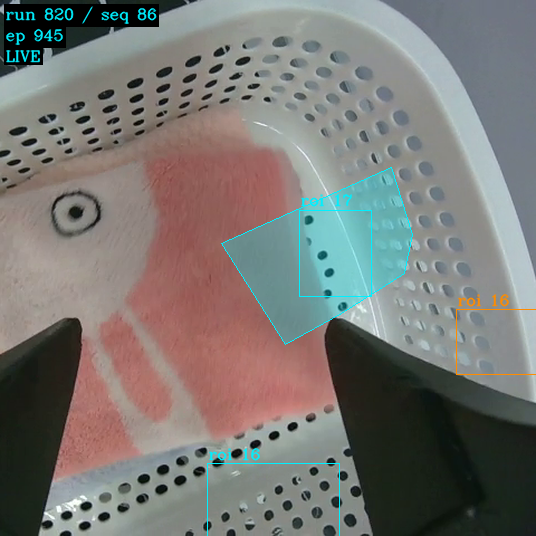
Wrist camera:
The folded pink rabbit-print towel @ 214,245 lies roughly 0.06 m from the fingertips.
